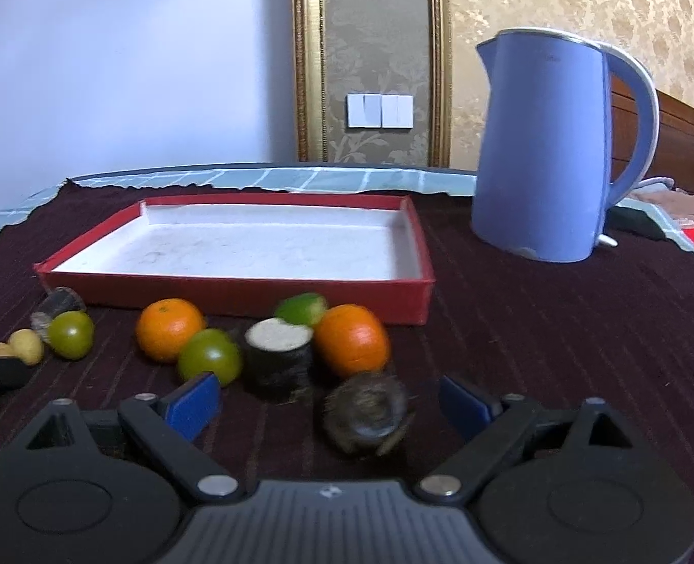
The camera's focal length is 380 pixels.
Comparing the spot at (66, 18) with the spot at (581, 33), the nearer to the camera is the spot at (66, 18).
Comparing the spot at (298, 182) with the blue kettle @ (545, 153), the nearer to the camera is the blue kettle @ (545, 153).
Comparing the dark hairy round fruit @ (367, 414) with the small green fruit @ (209, 357), the nearer to the camera is the dark hairy round fruit.
Comparing the spot at (86, 241) with the lime @ (301, 308), the nearer to the camera is the lime @ (301, 308).
Comparing the spot at (467, 431) with the spot at (81, 37), the nearer to the camera is the spot at (467, 431).
The spot at (182, 124) is at a depth of 0.946 m.
Between the spot at (581, 33) and the dark hairy round fruit @ (367, 414), the distance is 1.392 m.
